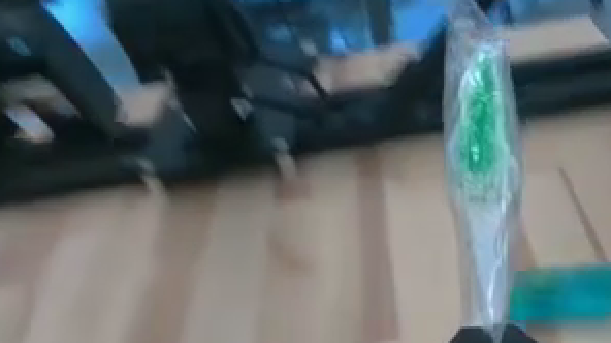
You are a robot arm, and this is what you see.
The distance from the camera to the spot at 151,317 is 17.5 in.
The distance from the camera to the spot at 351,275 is 16.9 in.
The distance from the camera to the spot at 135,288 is 18.7 in.
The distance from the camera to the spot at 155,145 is 23.0 in.
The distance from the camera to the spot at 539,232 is 16.5 in.
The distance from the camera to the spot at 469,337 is 3.8 in.
